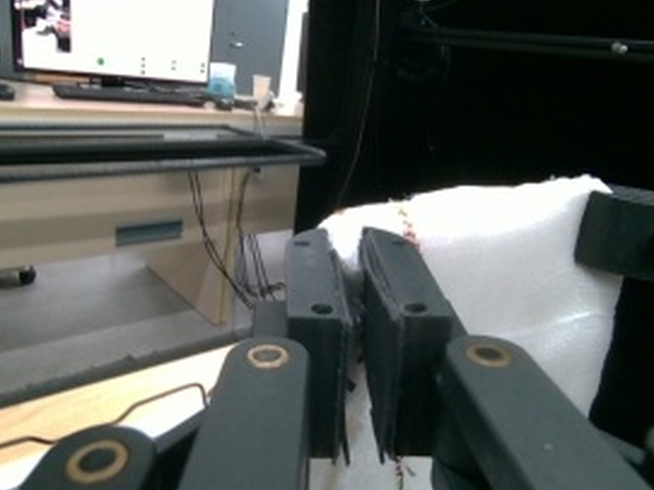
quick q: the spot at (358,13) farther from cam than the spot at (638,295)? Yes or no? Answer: yes
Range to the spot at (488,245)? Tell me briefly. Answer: Approximately 0.15 metres.
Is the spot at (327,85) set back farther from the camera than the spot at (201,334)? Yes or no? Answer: no
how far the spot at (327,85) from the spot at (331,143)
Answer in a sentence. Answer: I'd say 0.16 metres.
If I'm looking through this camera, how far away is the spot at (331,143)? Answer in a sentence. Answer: Its depth is about 1.47 metres.
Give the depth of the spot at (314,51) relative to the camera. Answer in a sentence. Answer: It's about 1.37 metres away.
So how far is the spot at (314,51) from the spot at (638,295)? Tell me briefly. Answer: 0.94 metres or so.
